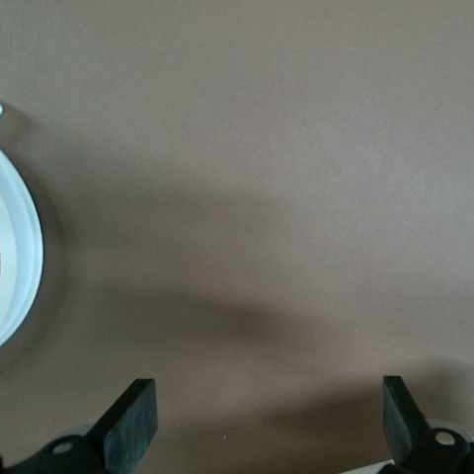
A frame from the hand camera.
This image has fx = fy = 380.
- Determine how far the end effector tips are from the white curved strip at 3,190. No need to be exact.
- 6 in
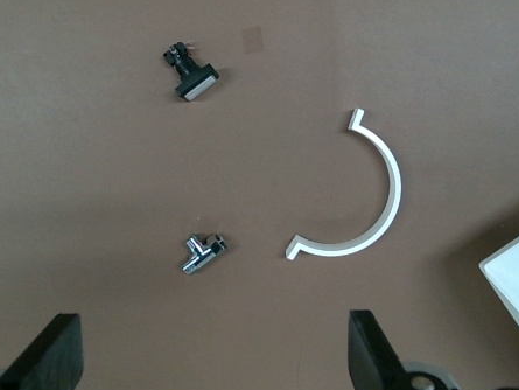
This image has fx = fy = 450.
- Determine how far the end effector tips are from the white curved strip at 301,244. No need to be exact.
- 15 in
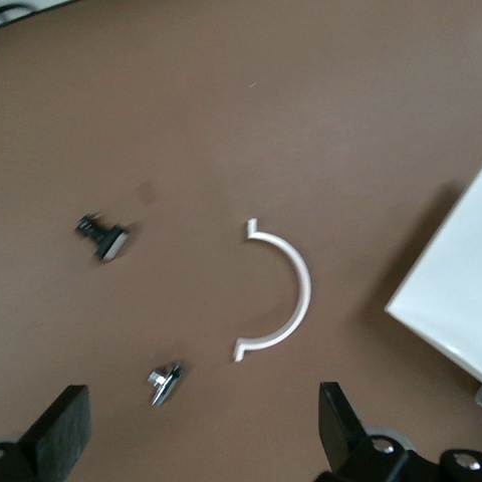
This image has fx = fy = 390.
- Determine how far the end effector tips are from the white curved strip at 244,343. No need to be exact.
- 15 in
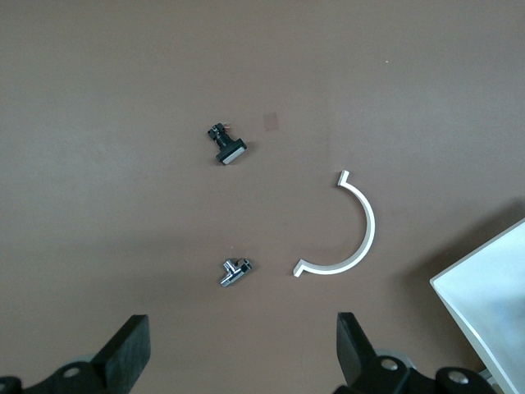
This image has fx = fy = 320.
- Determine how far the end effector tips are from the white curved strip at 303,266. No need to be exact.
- 15 in
